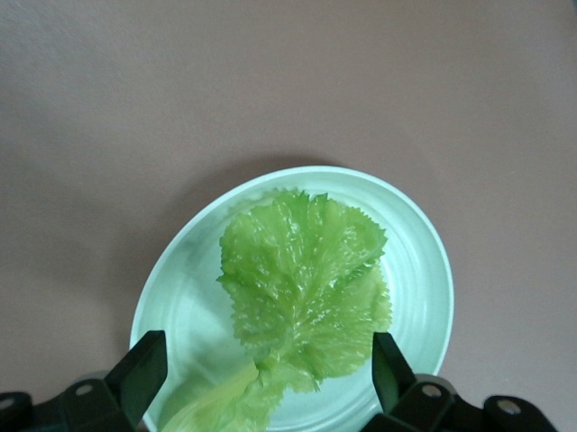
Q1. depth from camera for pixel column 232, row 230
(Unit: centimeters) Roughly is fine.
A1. 18 cm

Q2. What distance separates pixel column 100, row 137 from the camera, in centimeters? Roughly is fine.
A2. 17 cm

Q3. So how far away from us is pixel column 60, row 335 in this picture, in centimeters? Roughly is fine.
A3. 18 cm

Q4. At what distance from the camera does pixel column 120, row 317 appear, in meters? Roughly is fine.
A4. 0.19 m

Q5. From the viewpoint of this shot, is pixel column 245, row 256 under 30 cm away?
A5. yes

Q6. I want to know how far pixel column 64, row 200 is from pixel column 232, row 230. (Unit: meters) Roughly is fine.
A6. 0.08 m

